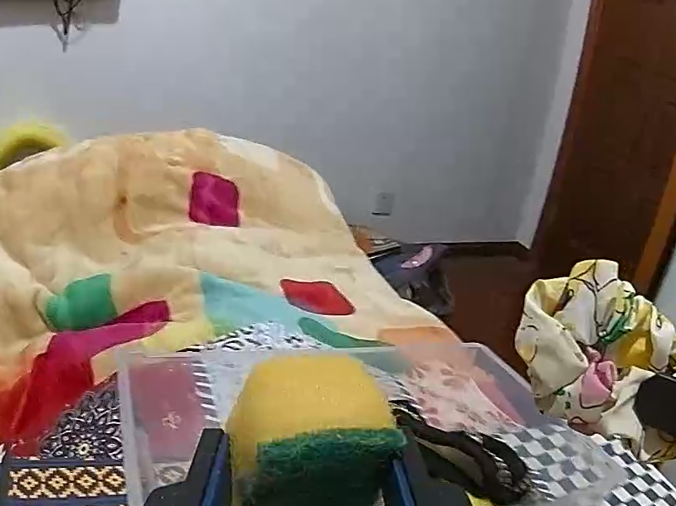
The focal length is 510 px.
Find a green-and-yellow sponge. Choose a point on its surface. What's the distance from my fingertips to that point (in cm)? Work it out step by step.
Where the fingertips would meet: pixel (310, 447), depth ≈ 13.1 cm
Green-and-yellow sponge: pixel (315, 439), depth ≈ 9.8 cm
Forward = object depth - fingertip depth = 9.8 - 13.1 = -3.3 cm
Right of the fingertips ≈ 0.1 cm
Down from the fingertips ≈ -1.0 cm
Distance = √(forward² + right² + down²) = √((-3.3)² + 0.1² + (-1.0)²) = 3.4 cm
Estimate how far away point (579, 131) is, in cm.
191.6
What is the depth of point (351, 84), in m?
1.629
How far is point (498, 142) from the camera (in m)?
2.016
